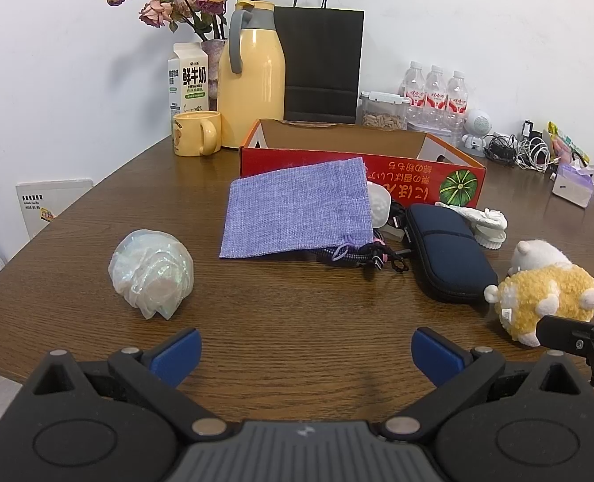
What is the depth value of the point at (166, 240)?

Roughly 8.8 inches

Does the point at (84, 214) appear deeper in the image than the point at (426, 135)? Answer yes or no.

No

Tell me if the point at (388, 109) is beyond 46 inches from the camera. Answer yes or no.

No

